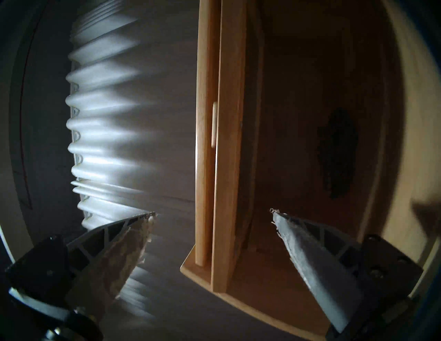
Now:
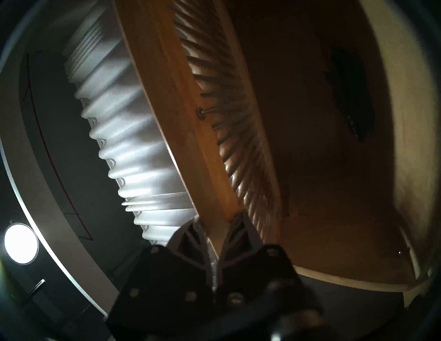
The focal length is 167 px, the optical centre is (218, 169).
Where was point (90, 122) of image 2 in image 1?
[71, 88]
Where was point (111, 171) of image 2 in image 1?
[72, 145]
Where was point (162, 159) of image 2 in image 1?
[131, 151]
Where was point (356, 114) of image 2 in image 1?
[335, 175]
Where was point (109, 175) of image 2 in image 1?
[69, 148]
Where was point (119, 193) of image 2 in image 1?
[72, 170]
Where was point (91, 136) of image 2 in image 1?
[66, 102]
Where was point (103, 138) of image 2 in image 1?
[78, 108]
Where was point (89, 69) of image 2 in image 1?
[93, 35]
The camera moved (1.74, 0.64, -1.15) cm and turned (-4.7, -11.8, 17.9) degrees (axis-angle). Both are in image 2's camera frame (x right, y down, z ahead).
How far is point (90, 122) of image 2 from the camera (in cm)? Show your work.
Match in image 1: (71, 88)
Lens distortion: too large to triangulate
Depth ≈ 157.4 cm
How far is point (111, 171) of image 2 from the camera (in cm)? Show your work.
Match in image 1: (72, 145)
Lens distortion: too large to triangulate
Depth ≈ 170.1 cm
